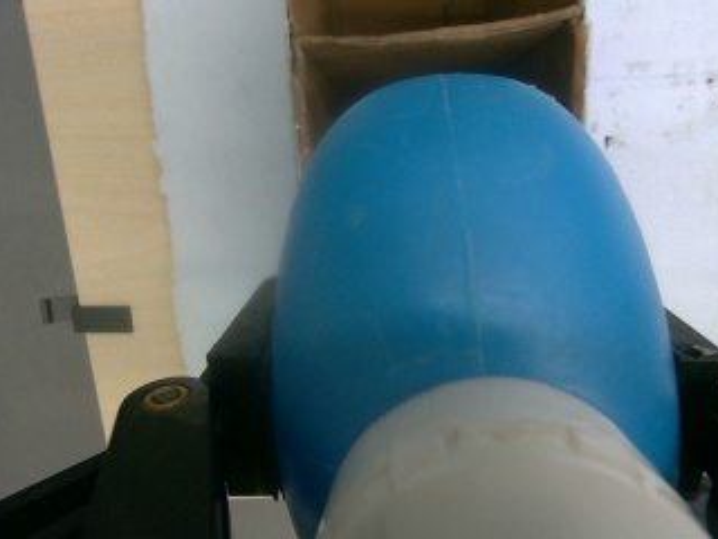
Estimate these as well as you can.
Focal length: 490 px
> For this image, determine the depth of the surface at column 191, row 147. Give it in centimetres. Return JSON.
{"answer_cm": 34.7}
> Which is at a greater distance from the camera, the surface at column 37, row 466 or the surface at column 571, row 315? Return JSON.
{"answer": "surface at column 37, row 466"}
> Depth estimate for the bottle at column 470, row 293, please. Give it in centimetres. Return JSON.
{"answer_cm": 6.6}
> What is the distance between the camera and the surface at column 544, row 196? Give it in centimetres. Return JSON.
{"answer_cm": 7.1}
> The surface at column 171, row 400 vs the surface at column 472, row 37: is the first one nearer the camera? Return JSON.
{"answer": true}
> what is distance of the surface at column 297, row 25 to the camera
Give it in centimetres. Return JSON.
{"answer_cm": 16.5}
